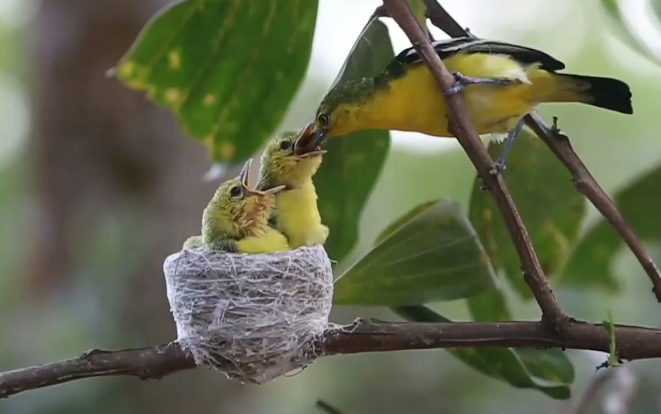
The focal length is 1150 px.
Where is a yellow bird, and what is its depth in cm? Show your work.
Location: (479, 82)
Opposite edges: (320, 106), (622, 82)
Size in pixels = √((622 − 320)² + (106 − 82)²) = 303 px
Actual size ≈ 11.6 cm
Depth = focal length × actual size ÷ size in pixels = 1150 × 11.6 ÷ 303 = 44.0 cm
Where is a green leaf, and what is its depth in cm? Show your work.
Location: (354, 151)
Opposite edges: (334, 258), (376, 19)
Size in pixels = √((376 − 334)² + (258 − 19)²) = 243 px
Actual size ≈ 10.2 cm
Depth = focal length × actual size ÷ size in pixels = 1150 × 10.2 ÷ 243 = 48.3 cm
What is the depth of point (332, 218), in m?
0.488
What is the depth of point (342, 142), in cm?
50.0
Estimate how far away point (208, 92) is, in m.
0.475
